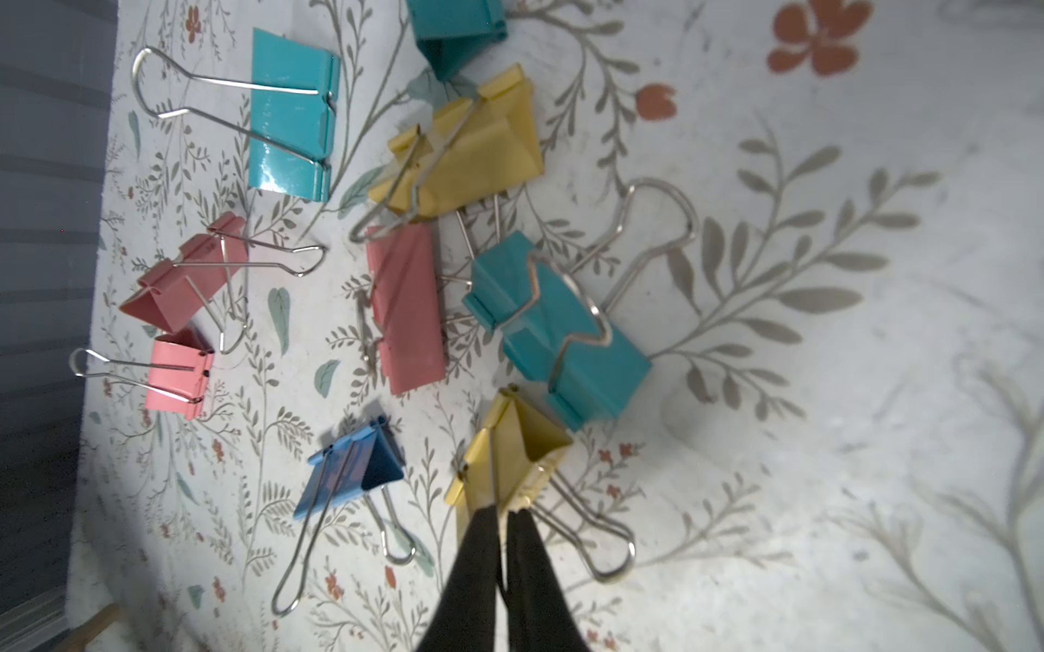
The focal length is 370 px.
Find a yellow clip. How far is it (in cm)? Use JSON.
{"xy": [491, 159], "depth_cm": 9.8}
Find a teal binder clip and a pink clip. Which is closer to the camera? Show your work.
Teal binder clip: at (527, 297), depth ≈ 9.4 cm
Pink clip: at (400, 256), depth ≈ 11.7 cm
Comparison: 9.4 < 11.7
Answer: teal binder clip
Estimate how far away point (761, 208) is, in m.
0.083
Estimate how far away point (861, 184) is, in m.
0.075
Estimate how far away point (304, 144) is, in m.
0.139
